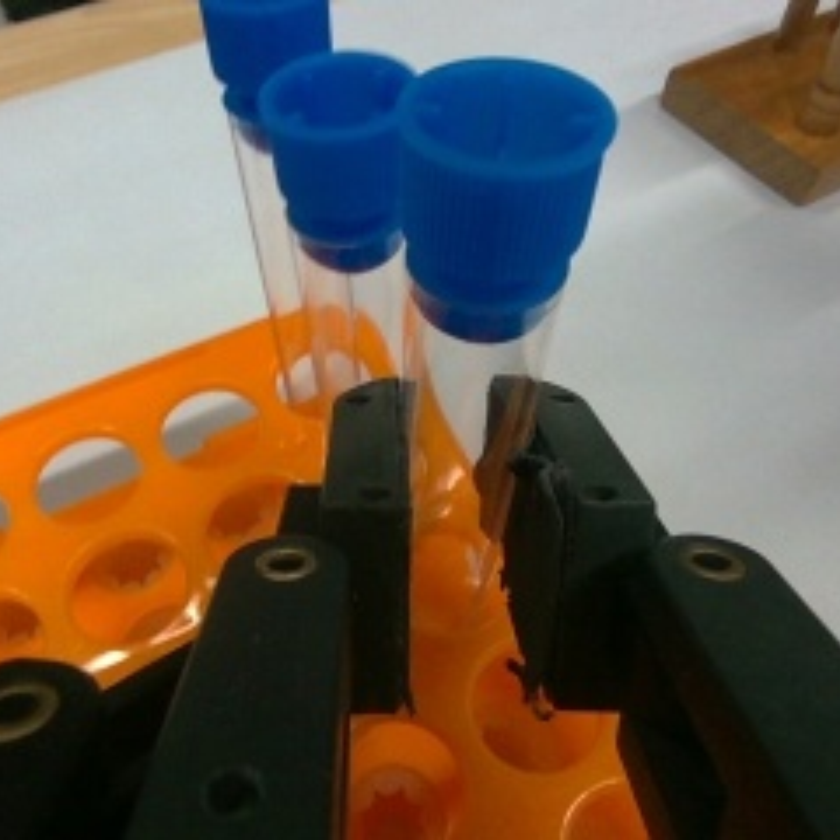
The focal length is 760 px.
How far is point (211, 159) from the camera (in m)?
0.259
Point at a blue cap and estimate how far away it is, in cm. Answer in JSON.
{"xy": [509, 120], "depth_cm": 5.6}
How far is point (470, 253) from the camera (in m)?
0.054
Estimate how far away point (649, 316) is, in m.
0.217
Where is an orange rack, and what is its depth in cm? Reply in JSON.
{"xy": [33, 540], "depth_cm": 12.3}
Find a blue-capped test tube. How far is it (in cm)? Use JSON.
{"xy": [264, 33], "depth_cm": 8.8}
